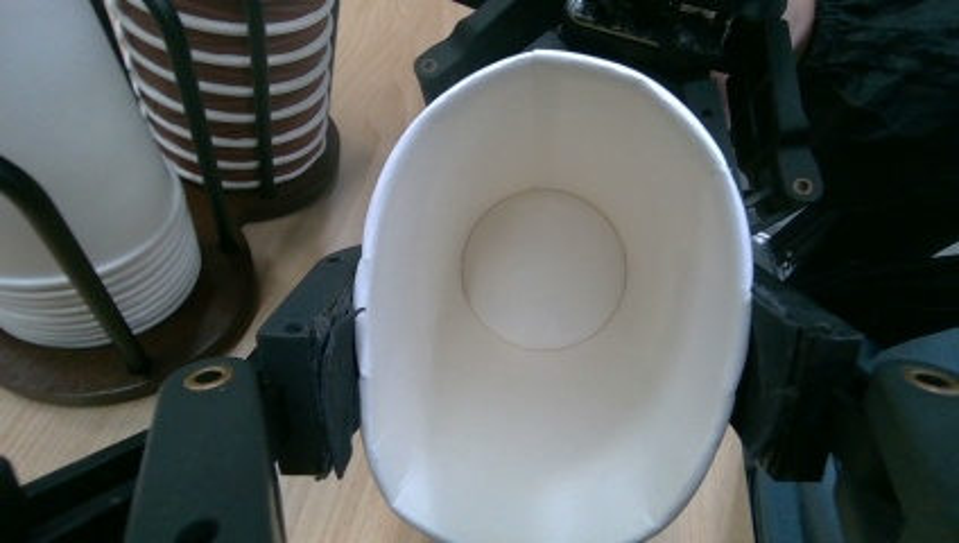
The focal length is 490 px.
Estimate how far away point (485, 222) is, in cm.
13.3
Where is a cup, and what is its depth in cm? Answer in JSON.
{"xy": [543, 281], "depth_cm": 13.6}
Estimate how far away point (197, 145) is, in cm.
17.8
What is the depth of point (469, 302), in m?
0.14
